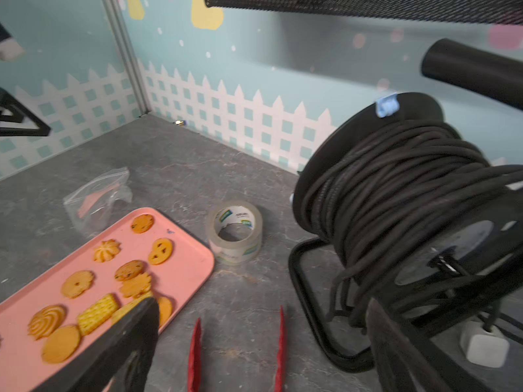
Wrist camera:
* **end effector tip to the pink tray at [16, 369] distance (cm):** 40.0
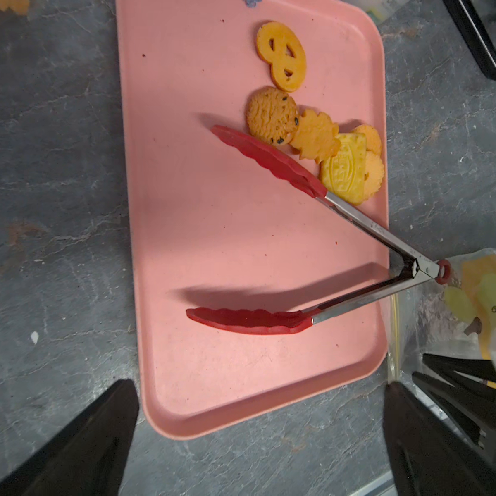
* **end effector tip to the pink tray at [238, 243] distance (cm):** 12.7
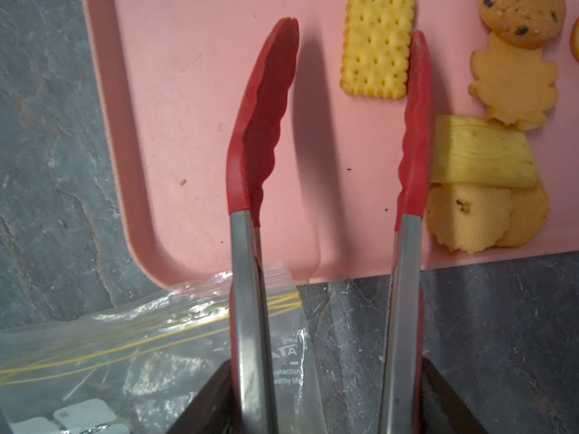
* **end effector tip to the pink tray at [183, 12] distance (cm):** 16.8
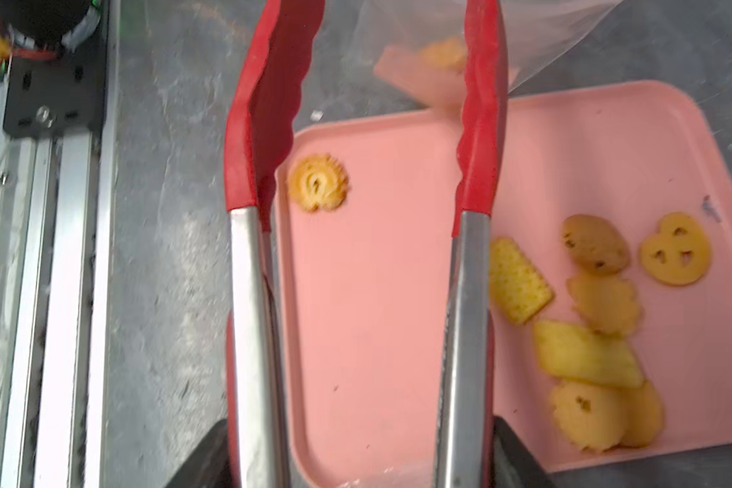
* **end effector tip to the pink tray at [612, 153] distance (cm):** 29.6
